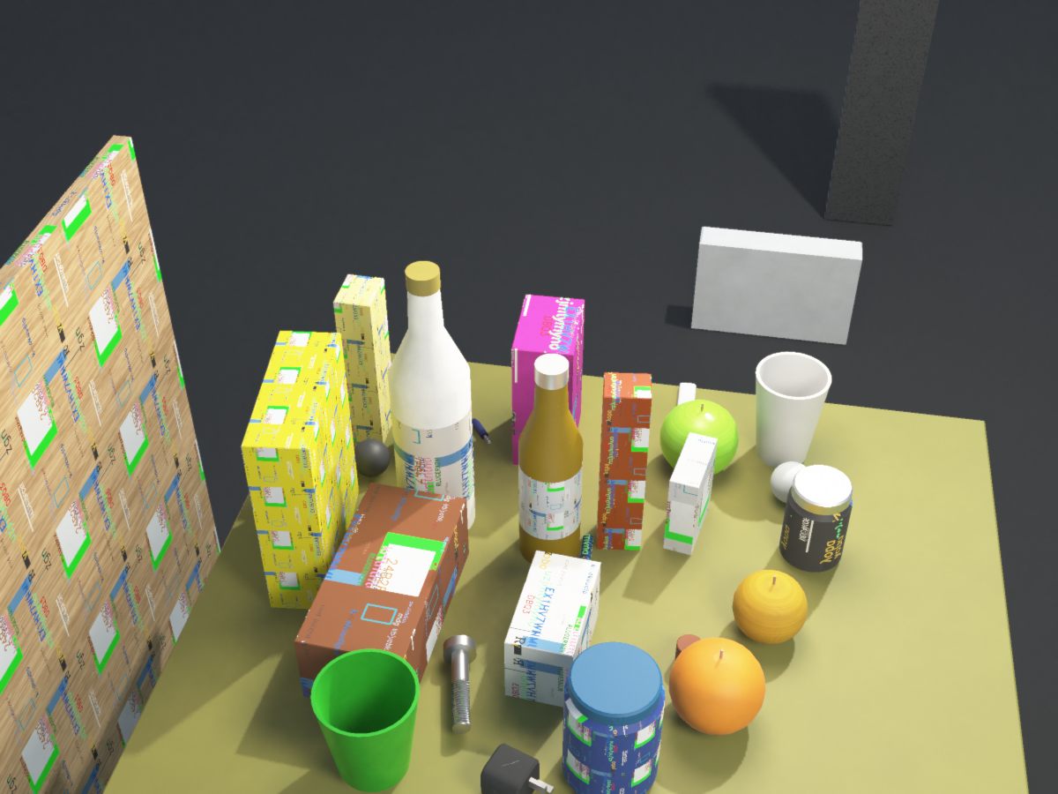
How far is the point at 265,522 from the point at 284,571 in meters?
0.064

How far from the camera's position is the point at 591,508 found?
1368 millimetres

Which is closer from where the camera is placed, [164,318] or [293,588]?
[293,588]

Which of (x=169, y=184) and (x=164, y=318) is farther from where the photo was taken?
(x=169, y=184)

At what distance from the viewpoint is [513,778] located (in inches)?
42.55

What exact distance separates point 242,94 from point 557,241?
110.7cm

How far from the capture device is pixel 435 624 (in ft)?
4.005

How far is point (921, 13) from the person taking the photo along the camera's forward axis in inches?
110.26

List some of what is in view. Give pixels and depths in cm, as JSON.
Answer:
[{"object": "bolt", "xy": [459, 662], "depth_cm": 118.9}, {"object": "box", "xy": [689, 493], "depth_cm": 126.6}]

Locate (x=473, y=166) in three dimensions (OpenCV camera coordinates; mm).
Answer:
(-138, -576, 3347)

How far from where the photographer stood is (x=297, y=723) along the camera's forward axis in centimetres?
116.6

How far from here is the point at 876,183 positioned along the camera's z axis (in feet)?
10.070

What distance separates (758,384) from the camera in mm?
1360

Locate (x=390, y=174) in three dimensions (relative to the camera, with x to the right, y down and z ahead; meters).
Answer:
(-0.344, -0.552, 3.318)

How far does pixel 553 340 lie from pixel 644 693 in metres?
0.410

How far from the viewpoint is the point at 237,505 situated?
7.974ft

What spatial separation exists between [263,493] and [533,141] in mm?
2402

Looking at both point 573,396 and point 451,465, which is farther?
point 573,396
